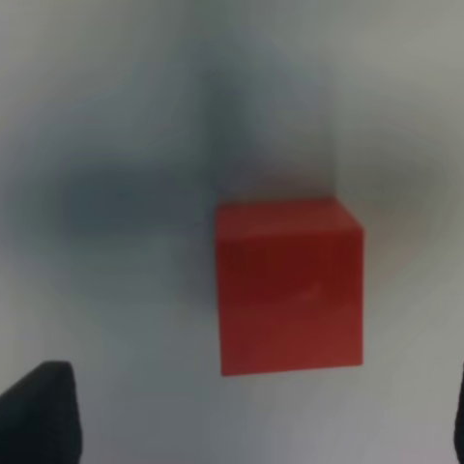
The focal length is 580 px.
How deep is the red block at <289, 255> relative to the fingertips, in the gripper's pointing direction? 0.036 m
